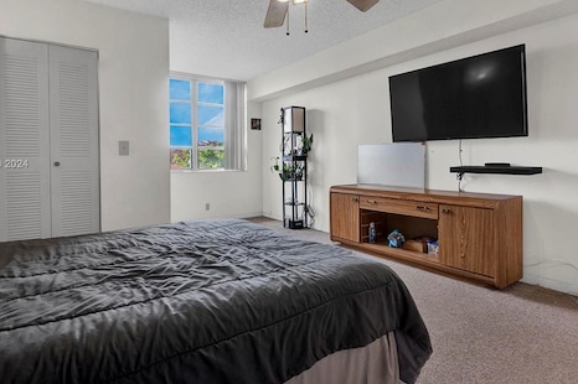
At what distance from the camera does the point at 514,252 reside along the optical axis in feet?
10.2

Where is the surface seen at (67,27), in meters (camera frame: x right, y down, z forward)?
(-2.03, -1.50, 2.94)

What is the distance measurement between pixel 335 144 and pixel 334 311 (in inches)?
150

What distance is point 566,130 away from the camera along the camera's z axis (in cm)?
289

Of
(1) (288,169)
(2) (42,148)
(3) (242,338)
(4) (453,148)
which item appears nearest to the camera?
(3) (242,338)

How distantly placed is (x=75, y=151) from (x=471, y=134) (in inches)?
145

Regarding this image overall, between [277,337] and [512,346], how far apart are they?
1727mm

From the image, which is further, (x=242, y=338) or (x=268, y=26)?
(x=268, y=26)

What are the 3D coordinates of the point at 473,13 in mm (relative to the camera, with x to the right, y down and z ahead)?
(1582, -1556, 3000)

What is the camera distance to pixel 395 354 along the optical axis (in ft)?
5.24

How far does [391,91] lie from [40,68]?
3.54m

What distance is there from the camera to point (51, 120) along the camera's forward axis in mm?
2958

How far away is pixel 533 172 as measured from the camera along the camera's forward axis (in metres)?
2.91

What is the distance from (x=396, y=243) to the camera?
3.91m

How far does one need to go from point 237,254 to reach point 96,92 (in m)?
2.50

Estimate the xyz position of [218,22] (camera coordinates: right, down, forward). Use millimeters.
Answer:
(-739, -1772, 3459)

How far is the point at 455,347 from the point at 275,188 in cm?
429

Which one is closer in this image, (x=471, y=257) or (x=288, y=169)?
(x=471, y=257)

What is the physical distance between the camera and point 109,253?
68.0 inches

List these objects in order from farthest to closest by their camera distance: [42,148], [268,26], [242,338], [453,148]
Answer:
[453,148], [42,148], [268,26], [242,338]

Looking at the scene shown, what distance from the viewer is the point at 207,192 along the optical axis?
5802mm

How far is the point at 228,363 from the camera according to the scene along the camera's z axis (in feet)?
3.53

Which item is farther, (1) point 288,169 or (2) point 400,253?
(1) point 288,169
